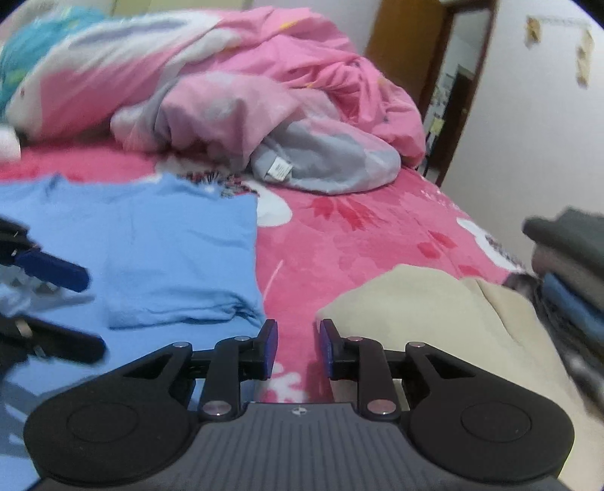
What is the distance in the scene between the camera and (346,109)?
70.8cm

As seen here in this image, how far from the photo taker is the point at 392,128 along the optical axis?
743mm

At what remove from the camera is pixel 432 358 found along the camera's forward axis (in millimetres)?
82

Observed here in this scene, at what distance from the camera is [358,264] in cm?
29.9

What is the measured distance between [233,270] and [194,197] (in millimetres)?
147

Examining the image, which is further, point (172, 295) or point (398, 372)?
point (172, 295)

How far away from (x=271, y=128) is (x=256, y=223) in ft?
0.585

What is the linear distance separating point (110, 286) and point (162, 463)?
0.183m

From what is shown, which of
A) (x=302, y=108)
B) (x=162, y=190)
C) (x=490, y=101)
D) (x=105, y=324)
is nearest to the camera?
(x=105, y=324)

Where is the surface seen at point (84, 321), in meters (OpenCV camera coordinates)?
(-0.145, 0.042, 0.146)

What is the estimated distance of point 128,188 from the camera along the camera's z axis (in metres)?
0.315

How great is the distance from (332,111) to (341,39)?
0.426 meters

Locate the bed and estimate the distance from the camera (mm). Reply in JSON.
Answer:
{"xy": [358, 234], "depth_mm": 360}

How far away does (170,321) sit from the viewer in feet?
0.547

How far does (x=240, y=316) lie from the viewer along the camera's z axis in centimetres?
18.8

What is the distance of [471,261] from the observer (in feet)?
1.258

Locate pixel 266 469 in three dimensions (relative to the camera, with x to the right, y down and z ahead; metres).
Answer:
(-0.006, 0.036, 0.039)

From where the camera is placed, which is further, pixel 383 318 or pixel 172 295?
pixel 172 295
